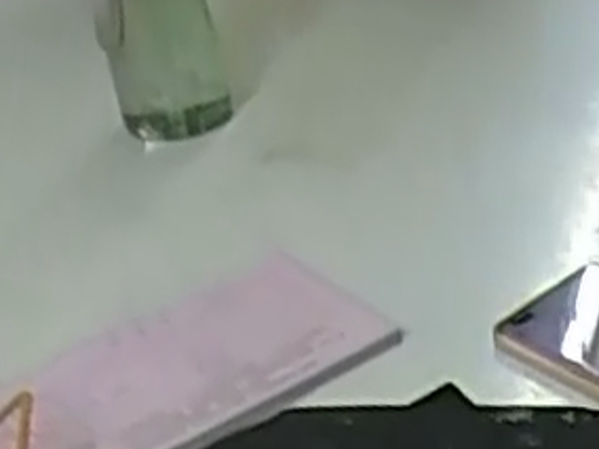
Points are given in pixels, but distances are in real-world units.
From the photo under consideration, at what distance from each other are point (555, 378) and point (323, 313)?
129 millimetres

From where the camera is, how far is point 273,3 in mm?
1276

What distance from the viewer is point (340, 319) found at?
683 millimetres

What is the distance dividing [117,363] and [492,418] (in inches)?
8.43

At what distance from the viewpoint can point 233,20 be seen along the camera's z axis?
1.324m

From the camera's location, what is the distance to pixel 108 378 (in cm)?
67.9

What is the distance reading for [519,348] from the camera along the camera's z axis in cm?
62.4

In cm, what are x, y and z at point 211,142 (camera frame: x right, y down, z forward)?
(-5.4, -5.2, 88.9)

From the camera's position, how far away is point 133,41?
2.846ft

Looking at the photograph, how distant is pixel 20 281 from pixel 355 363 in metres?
0.259

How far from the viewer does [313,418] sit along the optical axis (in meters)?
0.545

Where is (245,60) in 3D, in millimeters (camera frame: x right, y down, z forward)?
(-51, -163, 1382)

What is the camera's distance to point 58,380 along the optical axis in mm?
677

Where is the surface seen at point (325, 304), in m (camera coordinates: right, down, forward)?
(0.014, 0.040, 0.690)

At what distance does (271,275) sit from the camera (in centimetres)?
71.4
